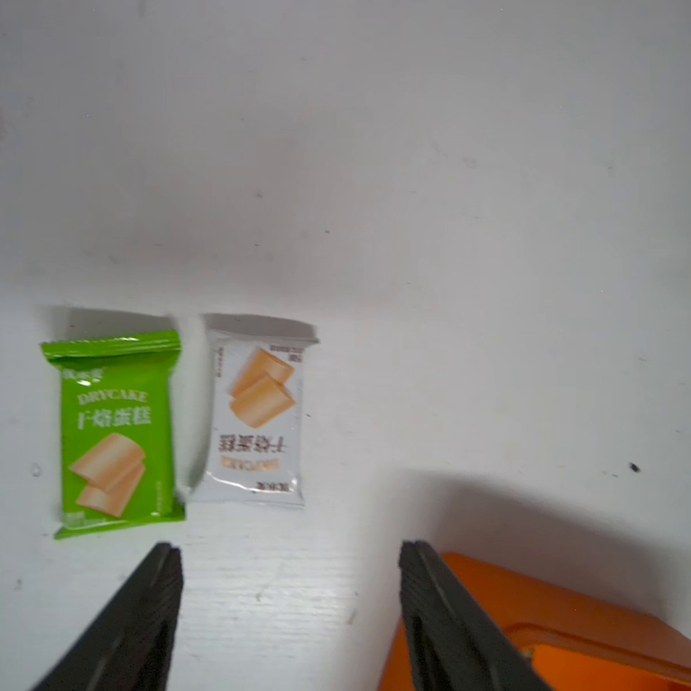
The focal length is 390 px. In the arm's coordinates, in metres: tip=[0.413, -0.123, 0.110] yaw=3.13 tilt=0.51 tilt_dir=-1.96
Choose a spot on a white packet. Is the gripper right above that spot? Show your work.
White packet: at (251, 471)
Going straight down, the gripper lands at: (257, 456)
Offset right in the image ≈ -0.003 m
Offset up in the image ≈ -0.006 m
Image right, in the arm's axes = (cos(yaw), sin(yaw)) = (cos(3.13), sin(3.13)) = (-1.000, 0.012)
Image up, in the arm's axes = (-sin(yaw), cos(yaw)) = (-0.012, -1.000)
Move = offset right × image right + offset up × image up = -0.003 × (-1.000, 0.012) + (-0.006) × (-0.012, -1.000) = (0.003, 0.006) m
New position = tip + move = (0.413, -0.123) + (0.003, 0.006) = (0.416, -0.117) m
Distance to move = √(0.003² + 0.006²) = 0.007 m
Lined up (within 0.02 m)? 0.007 < 0.02, so yes
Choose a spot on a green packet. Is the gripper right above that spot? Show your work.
Green packet: at (117, 430)
Going straight down, the gripper lands at: (257, 456)
Offset right in the image ≈ -0.060 m
Offset up in the image ≈ 0.014 m
Image right, in the arm's axes = (cos(yaw), sin(yaw)) = (cos(3.13), sin(3.13)) = (-1.000, 0.012)
Image up, in the arm's axes = (-sin(yaw), cos(yaw)) = (-0.012, -1.000)
Move = offset right × image right + offset up × image up = -0.060 × (-1.000, 0.012) + 0.014 × (-0.012, -1.000) = (0.060, -0.015) m
New position = tip + move = (0.413, -0.123) + (0.060, -0.015) = (0.473, -0.138) m
Distance to move = √(0.060² + (-0.015)²) = 0.062 m
Lined up (within 0.02 m)? 0.062 ≥ 0.02, so no
